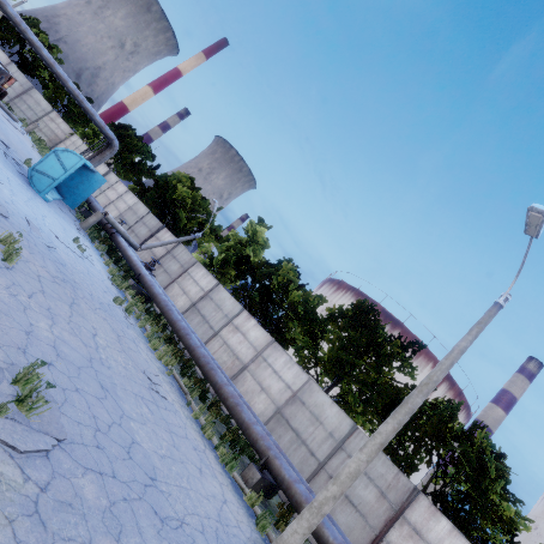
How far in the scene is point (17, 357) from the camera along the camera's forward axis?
22.5ft

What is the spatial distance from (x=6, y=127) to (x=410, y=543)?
36327 mm

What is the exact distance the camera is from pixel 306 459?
14555 millimetres

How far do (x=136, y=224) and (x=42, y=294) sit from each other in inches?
842

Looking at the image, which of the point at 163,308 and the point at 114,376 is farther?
the point at 163,308

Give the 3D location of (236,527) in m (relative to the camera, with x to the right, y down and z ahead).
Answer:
(-0.73, 5.70, 8.94)

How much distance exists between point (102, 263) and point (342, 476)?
53.8ft

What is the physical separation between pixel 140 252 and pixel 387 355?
61.8 feet

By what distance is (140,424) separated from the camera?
8.94 meters

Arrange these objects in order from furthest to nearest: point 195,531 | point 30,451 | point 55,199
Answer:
point 55,199 → point 195,531 → point 30,451

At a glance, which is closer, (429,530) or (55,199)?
(429,530)

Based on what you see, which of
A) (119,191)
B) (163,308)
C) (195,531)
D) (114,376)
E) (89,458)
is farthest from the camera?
(119,191)

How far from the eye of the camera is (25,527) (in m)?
4.41

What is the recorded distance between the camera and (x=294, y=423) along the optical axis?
15.6m

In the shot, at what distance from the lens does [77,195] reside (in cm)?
2594

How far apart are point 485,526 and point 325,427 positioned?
748 cm

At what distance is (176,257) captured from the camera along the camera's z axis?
26.0 m

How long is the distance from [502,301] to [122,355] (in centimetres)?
1087

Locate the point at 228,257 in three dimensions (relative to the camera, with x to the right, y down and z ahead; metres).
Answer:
(-3.33, -1.28, 31.43)

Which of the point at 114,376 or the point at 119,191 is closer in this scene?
the point at 114,376

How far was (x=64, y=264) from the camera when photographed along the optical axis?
46.2ft

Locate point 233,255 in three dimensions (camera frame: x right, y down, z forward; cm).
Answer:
(-296, -139, 3155)

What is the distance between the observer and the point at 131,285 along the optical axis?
777 inches
